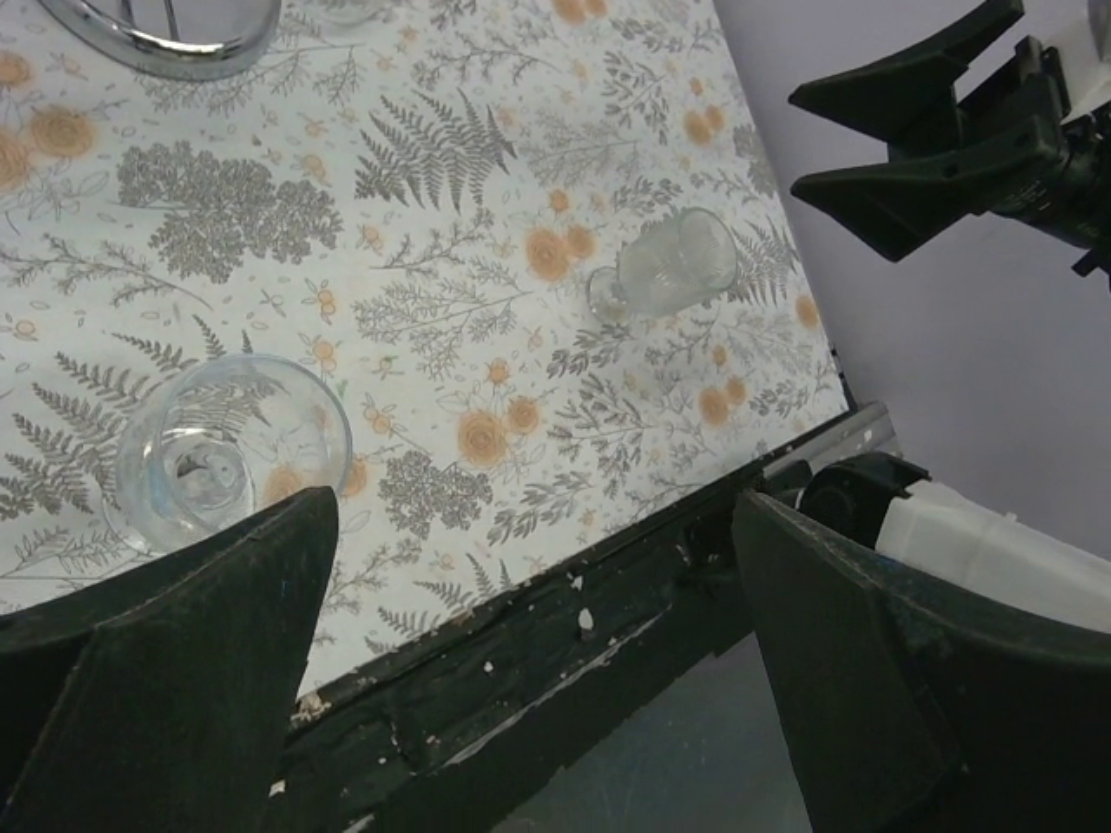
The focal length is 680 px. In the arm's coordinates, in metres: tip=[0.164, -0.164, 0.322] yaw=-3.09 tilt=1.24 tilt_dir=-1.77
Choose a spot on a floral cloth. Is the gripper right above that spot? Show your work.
Floral cloth: at (387, 207)
Where the gripper would land: (222, 570)
Gap right in the picture ≈ 0.075 m
Gap up in the picture ≈ 0.257 m
Picture right, in the arm's axes = (cos(yaw), sin(yaw)) = (cos(-3.09), sin(-3.09)) = (-0.999, -0.052)
Picture up, in the arm's axes = (-sin(yaw), cos(yaw)) = (0.052, -0.999)
Move = gap right · picture right + gap up · picture up = 0.075 · (-0.999, -0.052) + 0.257 · (0.052, -0.999) = (-0.062, -0.261) m
New position = tip + move = (0.164, -0.164) + (-0.062, -0.261) = (0.102, -0.425) m
Length of the move = √((-0.062)² + (-0.261)²) = 0.268 m
Lined up (within 0.02 m)? 0.268 ≥ 0.02, so no
